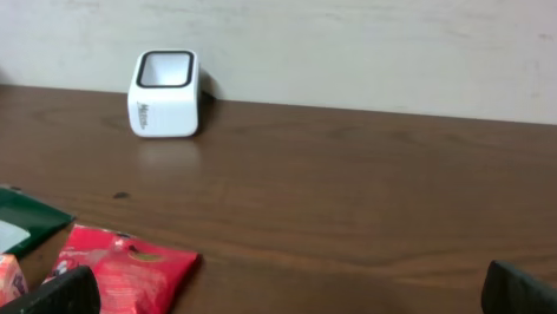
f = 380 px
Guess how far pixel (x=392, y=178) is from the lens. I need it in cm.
43.2
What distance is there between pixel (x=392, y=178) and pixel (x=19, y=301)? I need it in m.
0.400
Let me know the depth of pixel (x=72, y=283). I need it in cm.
8.5
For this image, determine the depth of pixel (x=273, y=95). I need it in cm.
61.1
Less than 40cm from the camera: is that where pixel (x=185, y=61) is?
no
